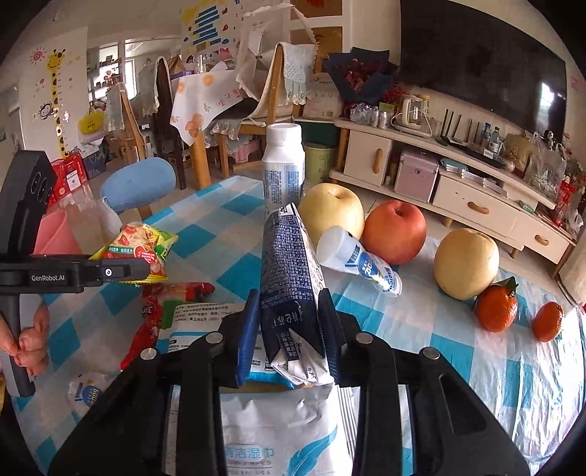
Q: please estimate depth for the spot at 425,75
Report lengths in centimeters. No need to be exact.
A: 87 cm.
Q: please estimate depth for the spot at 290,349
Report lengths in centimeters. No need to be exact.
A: 10 cm.
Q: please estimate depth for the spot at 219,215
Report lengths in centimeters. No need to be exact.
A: 33 cm.
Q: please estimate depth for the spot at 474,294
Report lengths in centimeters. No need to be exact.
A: 17 cm.
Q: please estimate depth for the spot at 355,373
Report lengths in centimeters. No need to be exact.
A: 7 cm.
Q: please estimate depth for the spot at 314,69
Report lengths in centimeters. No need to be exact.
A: 122 cm.
